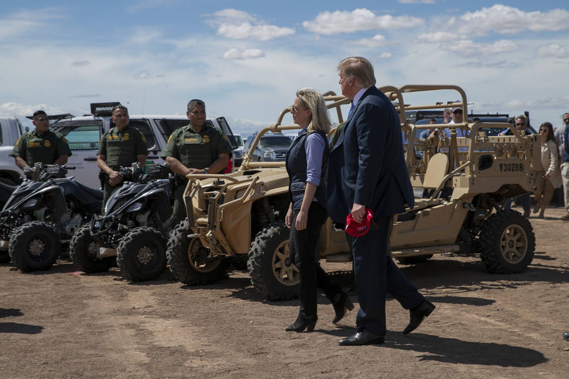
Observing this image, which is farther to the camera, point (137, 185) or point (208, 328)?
point (137, 185)

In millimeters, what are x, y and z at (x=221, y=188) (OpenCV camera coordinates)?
(-560, -7, 6391)

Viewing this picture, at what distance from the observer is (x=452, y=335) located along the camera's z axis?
16.6 feet

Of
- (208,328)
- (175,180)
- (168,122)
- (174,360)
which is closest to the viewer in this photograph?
(174,360)

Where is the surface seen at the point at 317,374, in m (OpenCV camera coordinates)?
(0.19, 1.07, 4.14)

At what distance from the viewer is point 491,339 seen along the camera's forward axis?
496cm

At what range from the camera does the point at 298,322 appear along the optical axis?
16.9 feet

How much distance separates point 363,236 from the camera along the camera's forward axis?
15.0 ft

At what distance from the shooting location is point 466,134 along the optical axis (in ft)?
27.3

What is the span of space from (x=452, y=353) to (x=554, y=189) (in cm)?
1027

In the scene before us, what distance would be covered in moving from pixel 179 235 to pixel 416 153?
12.3 ft

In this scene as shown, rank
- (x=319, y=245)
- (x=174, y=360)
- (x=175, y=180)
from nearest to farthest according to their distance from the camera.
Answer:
(x=174, y=360) < (x=319, y=245) < (x=175, y=180)

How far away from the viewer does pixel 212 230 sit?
629 centimetres

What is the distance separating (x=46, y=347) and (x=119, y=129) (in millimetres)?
4238

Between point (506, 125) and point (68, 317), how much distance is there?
16.4 feet

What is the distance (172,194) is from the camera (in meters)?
8.09

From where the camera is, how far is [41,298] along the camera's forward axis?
671 centimetres

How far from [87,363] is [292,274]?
2337mm

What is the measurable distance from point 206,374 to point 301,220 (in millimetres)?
1236

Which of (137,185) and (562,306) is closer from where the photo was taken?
(562,306)

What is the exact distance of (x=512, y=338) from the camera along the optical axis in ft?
16.4

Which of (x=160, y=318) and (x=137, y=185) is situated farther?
(x=137, y=185)

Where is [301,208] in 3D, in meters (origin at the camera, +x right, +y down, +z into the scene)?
(0.11, 0.13, 4.91)
